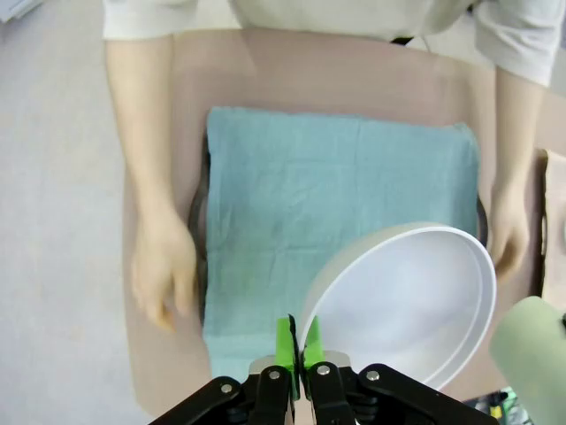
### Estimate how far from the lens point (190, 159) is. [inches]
16.3 in

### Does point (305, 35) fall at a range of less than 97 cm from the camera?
Yes

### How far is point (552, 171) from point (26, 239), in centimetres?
167.3 cm

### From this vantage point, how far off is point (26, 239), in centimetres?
103.5 cm

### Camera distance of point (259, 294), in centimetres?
42.2 cm

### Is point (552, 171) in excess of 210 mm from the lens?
Yes

